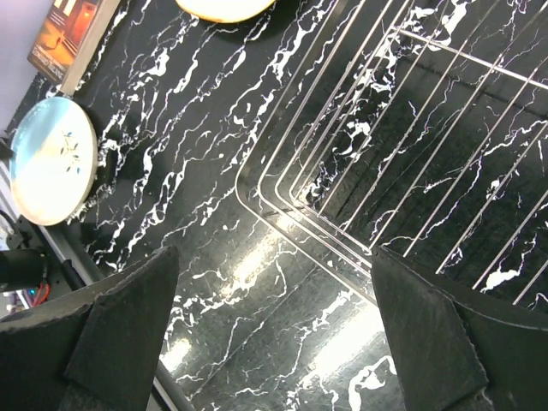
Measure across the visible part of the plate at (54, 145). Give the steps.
True span ≈ 20.7 cm
Edge pixels: (53, 98), (53, 223)
Span in the image = 223 - 98 = 125 px
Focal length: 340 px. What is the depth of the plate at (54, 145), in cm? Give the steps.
Depth = focal length · true span / span in the image = 340 · 20.7 / 125 = 56.3 cm
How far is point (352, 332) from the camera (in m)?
0.345
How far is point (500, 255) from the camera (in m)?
0.297
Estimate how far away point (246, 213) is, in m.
0.403
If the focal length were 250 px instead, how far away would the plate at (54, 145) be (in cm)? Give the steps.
Depth = focal length · true span / span in the image = 250 · 20.7 / 125 = 41.4 cm
